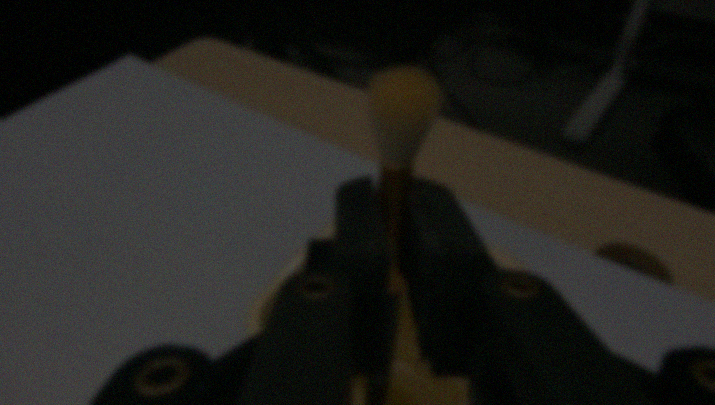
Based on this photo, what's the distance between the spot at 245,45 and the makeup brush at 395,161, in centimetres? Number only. 151.5
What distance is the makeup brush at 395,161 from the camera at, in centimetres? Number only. 9.0
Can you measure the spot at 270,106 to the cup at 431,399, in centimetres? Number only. 32.9
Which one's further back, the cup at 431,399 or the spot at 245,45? spot at 245,45
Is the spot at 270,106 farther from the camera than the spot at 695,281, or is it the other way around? spot at 270,106
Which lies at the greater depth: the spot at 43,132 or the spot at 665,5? spot at 665,5
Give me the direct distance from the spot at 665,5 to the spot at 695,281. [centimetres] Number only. 128.7
